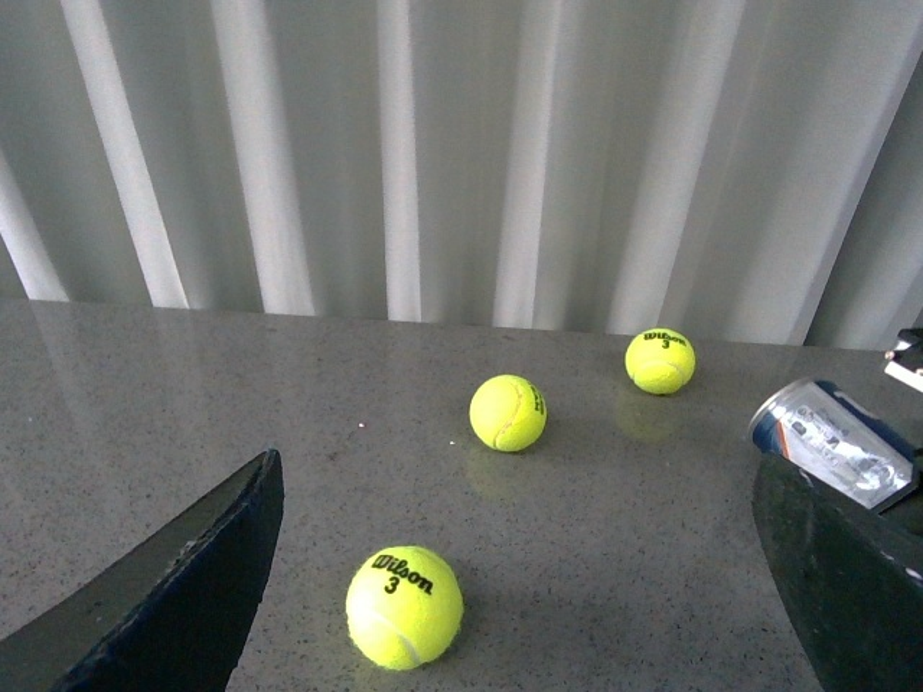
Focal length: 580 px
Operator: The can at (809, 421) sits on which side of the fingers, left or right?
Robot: Right.
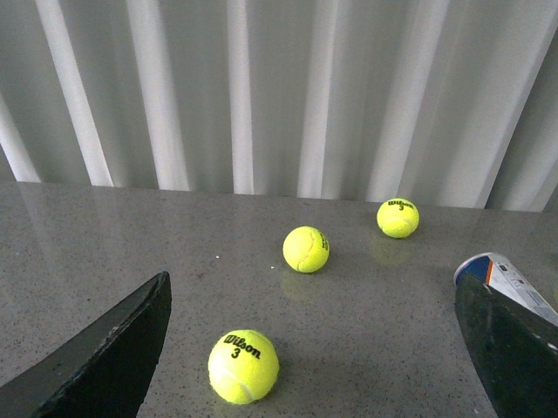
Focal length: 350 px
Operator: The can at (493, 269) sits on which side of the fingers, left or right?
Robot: Right.
